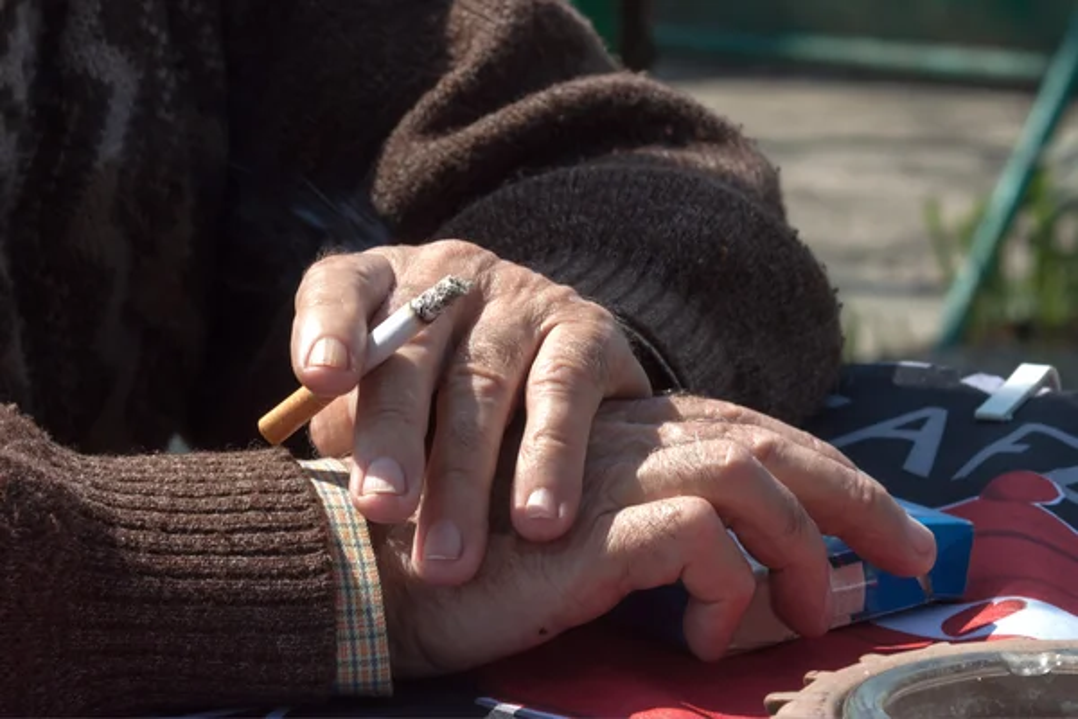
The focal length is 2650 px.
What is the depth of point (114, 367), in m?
0.83
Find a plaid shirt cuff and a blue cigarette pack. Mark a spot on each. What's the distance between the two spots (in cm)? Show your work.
Plaid shirt cuff: at (353, 588), depth ~ 63.0 cm
Blue cigarette pack: at (847, 588), depth ~ 66.3 cm
Offset across the image ~ 12.1 cm
Depth offset = 66.3 - 63.0 = 3.3 cm
Distance = sqrt(offset across the image**2 + depth offset**2) = sqrt(12.1**2 + 3.3**2) = 12.5 cm
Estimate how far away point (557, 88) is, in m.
0.86
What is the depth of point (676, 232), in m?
0.80
